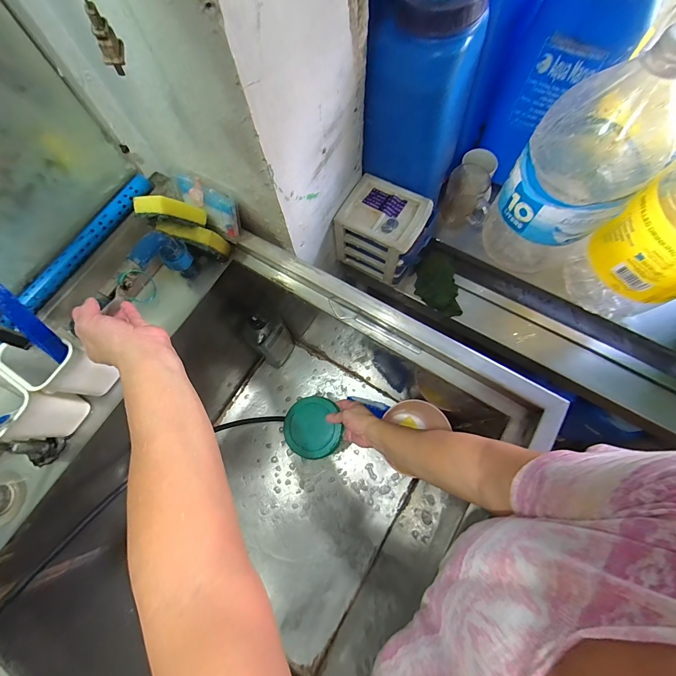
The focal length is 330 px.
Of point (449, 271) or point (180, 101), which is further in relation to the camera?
point (449, 271)

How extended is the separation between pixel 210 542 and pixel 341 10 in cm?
57.1

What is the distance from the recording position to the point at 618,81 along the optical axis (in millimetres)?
455

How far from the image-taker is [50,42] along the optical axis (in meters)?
0.37

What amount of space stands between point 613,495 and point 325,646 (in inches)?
30.97

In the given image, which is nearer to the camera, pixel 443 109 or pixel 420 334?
pixel 420 334

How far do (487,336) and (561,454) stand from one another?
1.618ft

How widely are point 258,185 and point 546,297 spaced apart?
79.1 cm

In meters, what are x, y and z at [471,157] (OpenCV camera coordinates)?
(0.316, -0.427, 0.771)

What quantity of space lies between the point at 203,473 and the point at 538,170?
661mm

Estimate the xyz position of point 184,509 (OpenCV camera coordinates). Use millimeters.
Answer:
(-121, 135, 256)

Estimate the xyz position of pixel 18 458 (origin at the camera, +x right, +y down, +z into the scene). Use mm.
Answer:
(-471, 178, 481)

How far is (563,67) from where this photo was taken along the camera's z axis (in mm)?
593

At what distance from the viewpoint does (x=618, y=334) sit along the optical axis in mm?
820

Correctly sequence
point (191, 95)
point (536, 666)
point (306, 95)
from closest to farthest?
point (536, 666) < point (191, 95) < point (306, 95)

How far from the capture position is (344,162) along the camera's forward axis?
0.59 metres

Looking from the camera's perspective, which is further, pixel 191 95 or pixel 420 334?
pixel 420 334

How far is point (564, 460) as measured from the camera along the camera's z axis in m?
0.30

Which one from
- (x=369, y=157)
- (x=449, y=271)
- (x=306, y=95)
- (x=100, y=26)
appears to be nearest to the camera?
(x=100, y=26)

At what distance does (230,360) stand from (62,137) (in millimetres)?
569

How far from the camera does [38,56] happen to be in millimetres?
361

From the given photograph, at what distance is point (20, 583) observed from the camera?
1.546ft

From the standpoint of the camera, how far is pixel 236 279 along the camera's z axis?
2.173 feet
